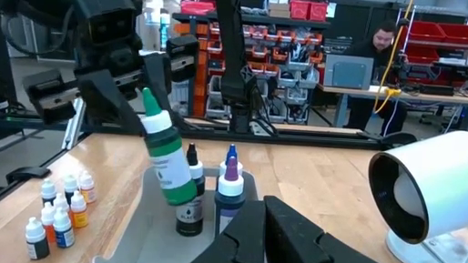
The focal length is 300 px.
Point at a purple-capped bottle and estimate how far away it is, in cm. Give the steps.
Position in the image: (229, 197)
Edges: (216, 195), (244, 195)
Apparent span = 244 − 216 = 28 px
Physical span ≈ 3.0 cm
Depth = focal length × physical span ÷ apparent span = 300 × 3.0 ÷ 28 = 32.1 cm
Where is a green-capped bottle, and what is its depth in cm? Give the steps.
Position in the image: (163, 140)
Edges: (146, 89), (184, 203)
Apparent span = √((184 − 146)² + (203 − 89)²) = 120 px
Physical span ≈ 11.6 cm
Depth = focal length × physical span ÷ apparent span = 300 × 11.6 ÷ 120 = 29.0 cm
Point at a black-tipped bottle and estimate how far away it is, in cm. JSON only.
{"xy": [189, 212], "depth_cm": 35.9}
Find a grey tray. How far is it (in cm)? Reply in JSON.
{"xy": [153, 247], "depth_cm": 35.3}
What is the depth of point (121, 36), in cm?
30.4
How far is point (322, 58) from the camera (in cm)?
217.3
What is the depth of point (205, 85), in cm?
246.7
